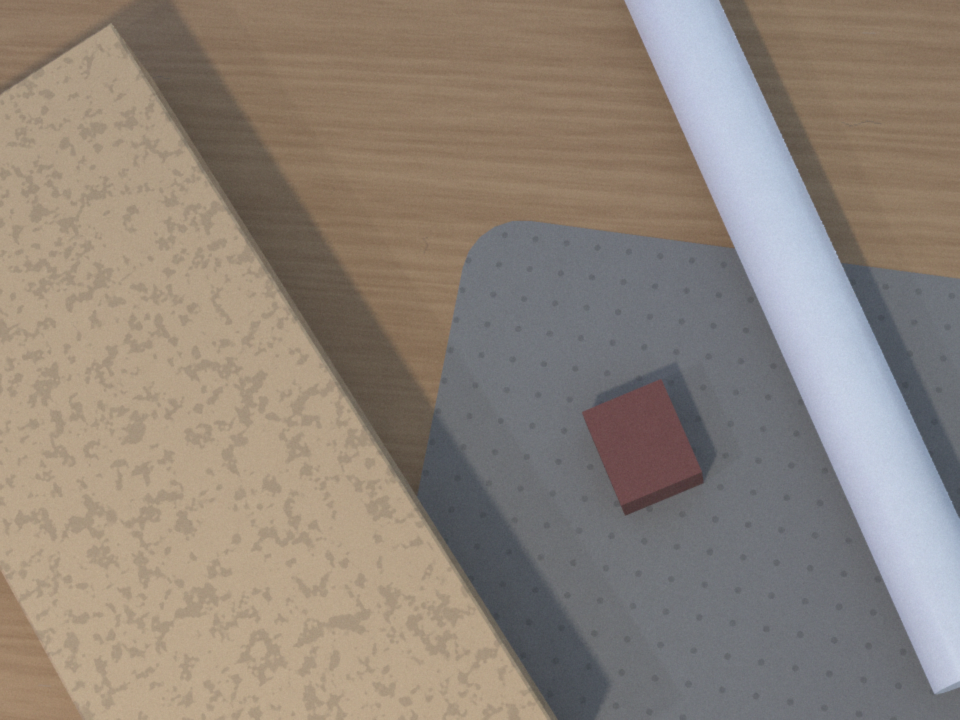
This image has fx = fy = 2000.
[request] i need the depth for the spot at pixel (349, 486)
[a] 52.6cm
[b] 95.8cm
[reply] a
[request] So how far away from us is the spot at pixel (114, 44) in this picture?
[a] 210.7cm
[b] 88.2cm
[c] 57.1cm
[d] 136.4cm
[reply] c
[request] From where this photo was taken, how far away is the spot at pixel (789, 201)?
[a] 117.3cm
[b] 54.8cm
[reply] b
